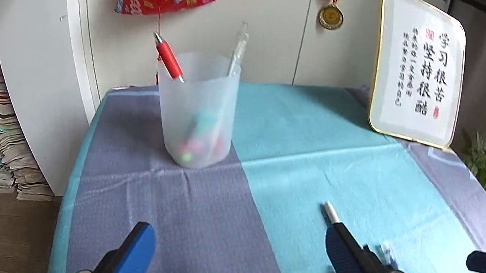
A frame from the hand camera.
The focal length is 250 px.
**Question:** Which way, left or right, should you tell someone standing in front of the camera and facing it to turn so the medal is straight ahead?
**Answer:** left

**Question:** Turning the picture a quarter turn counterclockwise, is the translucent cup then above or below the medal?
**Answer:** below

**Question:** If a robot cleared objects in order of distance from the camera, nearest first, would the medal be cleared before the translucent cup?
**Answer:** no

